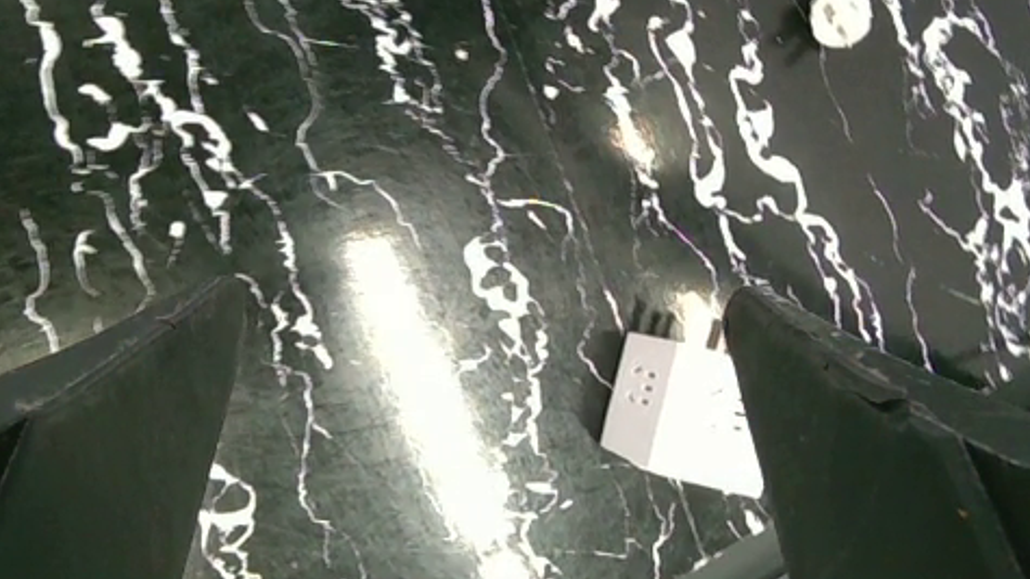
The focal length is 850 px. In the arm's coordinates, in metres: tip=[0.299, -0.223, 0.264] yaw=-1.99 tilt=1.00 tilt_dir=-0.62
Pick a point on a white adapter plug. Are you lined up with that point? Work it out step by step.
White adapter plug: pixel (675, 419)
Where the gripper would land if it went straight down: (323, 292)
Gap right in the image ≈ 0.148 m
Gap up in the image ≈ -0.053 m
Image right, in the arm's axes = (cos(yaw), sin(yaw)) = (cos(-1.99), sin(-1.99)) = (-0.407, -0.913)
Image up, in the arm's axes = (-sin(yaw), cos(yaw)) = (0.913, -0.407)
Move = gap right · image right + gap up · image up = 0.148 · (-0.407, -0.913) + (-0.053) · (0.913, -0.407) = (-0.109, -0.114) m
Goal = tip + move = (0.299, -0.223) + (-0.109, -0.114) = (0.190, -0.337) m
Length of the move = √((-0.109)² + (-0.114)²) = 0.158 m
Lined up (within 0.02 m)? 0.158 ≥ 0.02, so no
